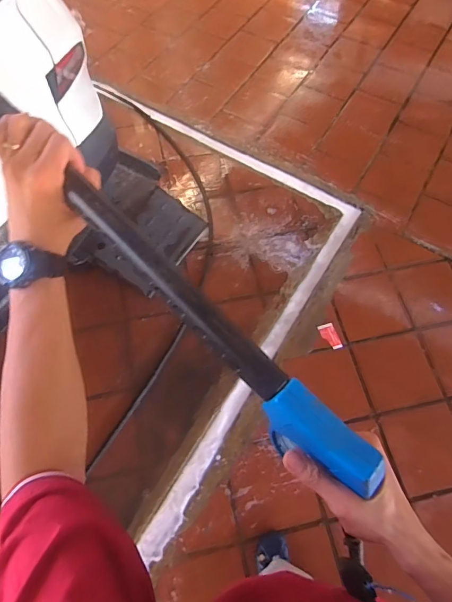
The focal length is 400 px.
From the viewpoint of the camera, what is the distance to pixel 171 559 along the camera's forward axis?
141.0 cm

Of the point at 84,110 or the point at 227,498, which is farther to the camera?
the point at 227,498

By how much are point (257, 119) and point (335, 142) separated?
585mm

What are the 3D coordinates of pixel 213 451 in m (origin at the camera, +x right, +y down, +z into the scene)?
(-0.051, 0.589, 1.570)

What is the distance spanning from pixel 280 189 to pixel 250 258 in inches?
17.46

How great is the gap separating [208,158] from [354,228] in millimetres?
894

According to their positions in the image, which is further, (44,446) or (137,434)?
(137,434)

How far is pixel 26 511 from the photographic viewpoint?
32.7 centimetres

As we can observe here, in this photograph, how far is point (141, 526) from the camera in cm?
143.6

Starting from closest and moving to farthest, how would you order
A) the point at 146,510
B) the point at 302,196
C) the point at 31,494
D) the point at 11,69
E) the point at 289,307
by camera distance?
1. the point at 31,494
2. the point at 11,69
3. the point at 146,510
4. the point at 289,307
5. the point at 302,196

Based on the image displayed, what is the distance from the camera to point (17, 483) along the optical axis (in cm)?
35.7

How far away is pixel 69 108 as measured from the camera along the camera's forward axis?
122.5 centimetres

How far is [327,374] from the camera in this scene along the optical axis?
1.80 m

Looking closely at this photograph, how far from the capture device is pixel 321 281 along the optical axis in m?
1.94

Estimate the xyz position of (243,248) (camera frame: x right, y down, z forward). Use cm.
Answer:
(9.0, -26.4, 202.7)

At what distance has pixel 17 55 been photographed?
3.308ft

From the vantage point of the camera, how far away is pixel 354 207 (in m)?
2.13

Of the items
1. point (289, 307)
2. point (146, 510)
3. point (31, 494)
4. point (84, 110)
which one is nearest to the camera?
point (31, 494)

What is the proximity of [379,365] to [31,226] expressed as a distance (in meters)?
1.66

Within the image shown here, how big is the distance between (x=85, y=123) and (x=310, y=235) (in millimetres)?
1168

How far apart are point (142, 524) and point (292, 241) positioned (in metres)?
1.39

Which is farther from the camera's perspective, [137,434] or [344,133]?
[344,133]

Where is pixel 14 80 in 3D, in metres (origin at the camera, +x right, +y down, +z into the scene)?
(-0.538, -0.562, 1.020)
